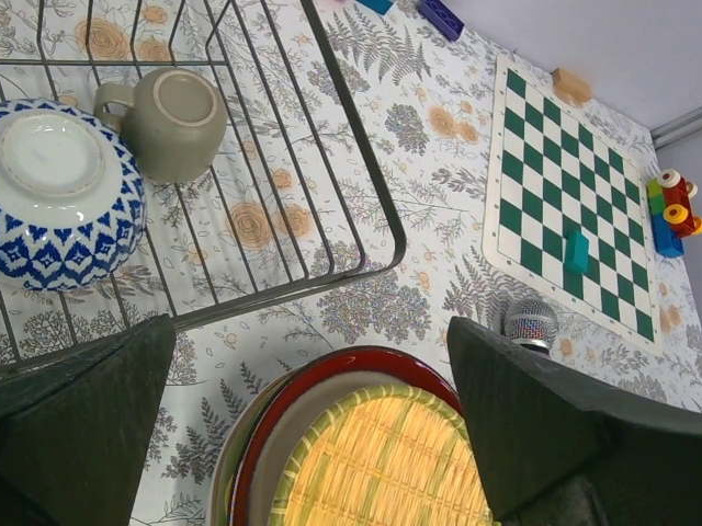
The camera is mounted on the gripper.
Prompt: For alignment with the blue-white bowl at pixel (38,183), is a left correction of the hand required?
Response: Yes.

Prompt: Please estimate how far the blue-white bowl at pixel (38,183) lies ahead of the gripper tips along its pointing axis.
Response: Around 0.100m.

